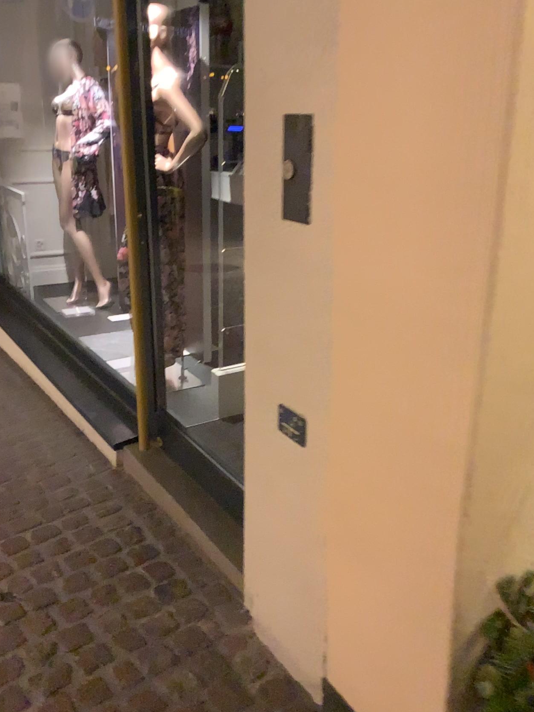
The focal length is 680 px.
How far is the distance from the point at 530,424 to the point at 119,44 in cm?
185

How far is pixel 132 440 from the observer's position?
2.85 m

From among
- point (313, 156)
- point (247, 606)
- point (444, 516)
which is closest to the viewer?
point (444, 516)

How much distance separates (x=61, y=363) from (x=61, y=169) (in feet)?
5.33

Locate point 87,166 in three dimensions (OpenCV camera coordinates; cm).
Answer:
(-122, -129, 456)

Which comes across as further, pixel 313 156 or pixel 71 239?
pixel 71 239

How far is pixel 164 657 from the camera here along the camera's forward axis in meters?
1.82

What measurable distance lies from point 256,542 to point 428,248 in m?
1.04

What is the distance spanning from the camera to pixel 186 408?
124 inches

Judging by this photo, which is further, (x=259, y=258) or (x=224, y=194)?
(x=224, y=194)

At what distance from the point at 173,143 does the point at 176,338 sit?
76 centimetres

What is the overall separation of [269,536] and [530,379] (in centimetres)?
92

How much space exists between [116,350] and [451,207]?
9.03 ft

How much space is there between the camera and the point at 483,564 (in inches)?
44.6

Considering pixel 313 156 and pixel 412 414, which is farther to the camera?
pixel 313 156

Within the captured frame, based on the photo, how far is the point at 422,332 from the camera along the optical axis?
110cm

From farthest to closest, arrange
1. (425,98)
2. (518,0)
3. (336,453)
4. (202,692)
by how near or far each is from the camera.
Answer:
(202,692), (336,453), (425,98), (518,0)

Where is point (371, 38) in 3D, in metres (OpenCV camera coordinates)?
(0.17, -0.51, 1.07)

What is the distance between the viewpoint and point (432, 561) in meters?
1.19

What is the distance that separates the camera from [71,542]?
7.69ft

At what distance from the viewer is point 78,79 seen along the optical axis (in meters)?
4.40

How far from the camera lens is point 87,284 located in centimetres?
479

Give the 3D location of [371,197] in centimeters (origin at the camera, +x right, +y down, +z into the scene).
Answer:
(18, -27, 115)
